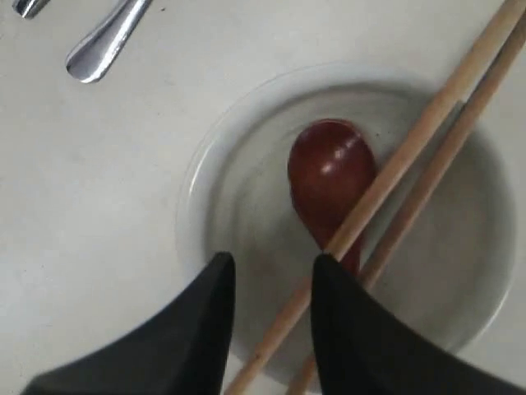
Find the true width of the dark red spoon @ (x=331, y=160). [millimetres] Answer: 38 millimetres
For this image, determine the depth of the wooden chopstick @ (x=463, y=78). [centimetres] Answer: 19.1 centimetres
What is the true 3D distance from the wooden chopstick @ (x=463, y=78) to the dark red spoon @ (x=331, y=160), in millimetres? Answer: 76 millimetres
